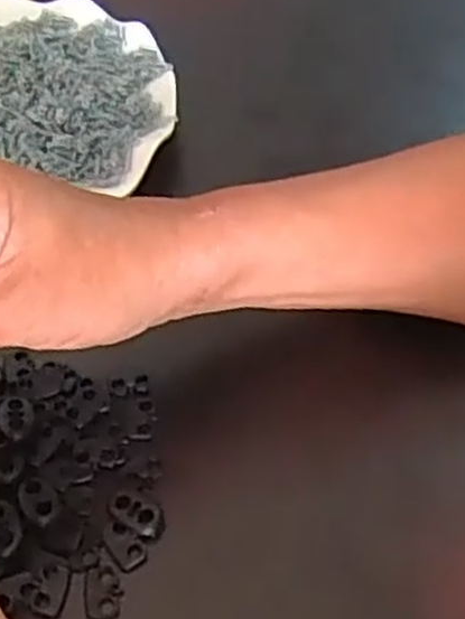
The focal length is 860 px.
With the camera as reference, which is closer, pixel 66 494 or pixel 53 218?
pixel 53 218

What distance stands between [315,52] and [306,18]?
0.032 m

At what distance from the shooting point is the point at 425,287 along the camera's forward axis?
13.30 inches

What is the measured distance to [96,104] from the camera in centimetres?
42.2

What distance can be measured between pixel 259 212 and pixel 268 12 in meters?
0.241

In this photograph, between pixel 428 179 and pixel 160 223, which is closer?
pixel 160 223

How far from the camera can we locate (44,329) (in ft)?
0.885

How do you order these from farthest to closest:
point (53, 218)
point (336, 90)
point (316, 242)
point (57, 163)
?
point (336, 90), point (57, 163), point (316, 242), point (53, 218)

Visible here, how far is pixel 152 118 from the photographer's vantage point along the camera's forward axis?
423 mm

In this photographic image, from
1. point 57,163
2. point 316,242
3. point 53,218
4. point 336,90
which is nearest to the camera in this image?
point 53,218

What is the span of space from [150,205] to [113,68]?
0.561 feet

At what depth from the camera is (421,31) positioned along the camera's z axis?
1.644 ft

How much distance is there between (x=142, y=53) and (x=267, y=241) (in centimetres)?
19.6

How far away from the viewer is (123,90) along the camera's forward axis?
1.410ft

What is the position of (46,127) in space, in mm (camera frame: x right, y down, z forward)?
(-91, -90, 412)

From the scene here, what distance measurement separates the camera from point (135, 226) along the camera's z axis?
0.927 ft

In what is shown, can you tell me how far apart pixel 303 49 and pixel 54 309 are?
0.897ft

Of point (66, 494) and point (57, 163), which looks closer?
point (66, 494)

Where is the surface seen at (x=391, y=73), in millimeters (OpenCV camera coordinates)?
(88, -131, 480)

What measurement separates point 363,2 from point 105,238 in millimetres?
309

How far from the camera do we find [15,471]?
0.330 meters

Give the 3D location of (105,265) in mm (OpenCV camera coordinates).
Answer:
(-41, -14, 274)

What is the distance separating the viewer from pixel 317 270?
0.314m
